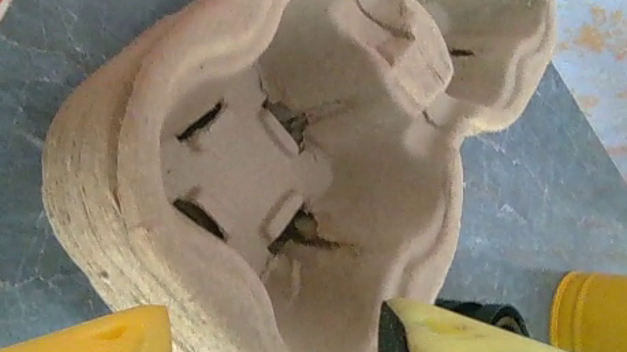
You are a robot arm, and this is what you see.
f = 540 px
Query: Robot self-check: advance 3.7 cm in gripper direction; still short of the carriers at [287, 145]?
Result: yes
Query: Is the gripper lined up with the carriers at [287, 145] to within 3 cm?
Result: yes
